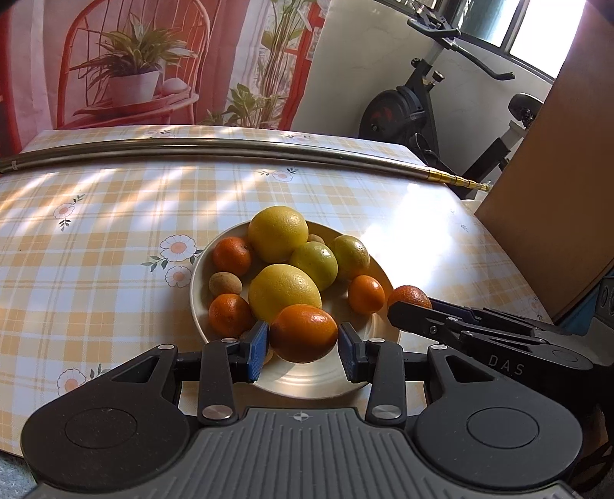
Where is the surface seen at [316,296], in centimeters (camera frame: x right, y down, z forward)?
(1.1, 2.8, 22.1)

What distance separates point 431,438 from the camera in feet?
0.16

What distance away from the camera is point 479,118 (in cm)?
104.2

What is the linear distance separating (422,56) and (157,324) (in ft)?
5.90

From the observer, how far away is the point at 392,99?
121.0cm

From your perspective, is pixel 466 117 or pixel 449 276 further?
pixel 466 117

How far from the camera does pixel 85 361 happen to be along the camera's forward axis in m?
0.17

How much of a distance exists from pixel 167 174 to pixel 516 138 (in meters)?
0.98

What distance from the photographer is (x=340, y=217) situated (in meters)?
0.39

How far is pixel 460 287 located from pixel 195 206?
36.5cm

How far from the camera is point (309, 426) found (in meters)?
0.06

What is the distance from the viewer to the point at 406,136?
1.15 m

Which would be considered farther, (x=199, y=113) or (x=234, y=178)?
(x=199, y=113)

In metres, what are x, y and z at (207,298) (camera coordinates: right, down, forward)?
(-0.081, 0.033, 0.234)

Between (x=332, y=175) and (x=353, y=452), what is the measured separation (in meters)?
0.45

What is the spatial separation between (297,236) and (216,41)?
2.351ft

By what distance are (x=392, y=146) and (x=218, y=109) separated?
0.55 metres

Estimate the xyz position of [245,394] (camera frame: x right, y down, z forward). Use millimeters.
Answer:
(-44, 104, 204)

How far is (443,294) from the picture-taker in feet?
1.10

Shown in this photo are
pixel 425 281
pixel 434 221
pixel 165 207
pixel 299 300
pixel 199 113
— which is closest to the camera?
pixel 299 300

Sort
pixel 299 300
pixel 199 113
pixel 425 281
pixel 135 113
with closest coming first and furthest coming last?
1. pixel 299 300
2. pixel 425 281
3. pixel 135 113
4. pixel 199 113

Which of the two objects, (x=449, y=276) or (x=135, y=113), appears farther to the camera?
(x=135, y=113)

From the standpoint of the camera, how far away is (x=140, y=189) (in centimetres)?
32.3
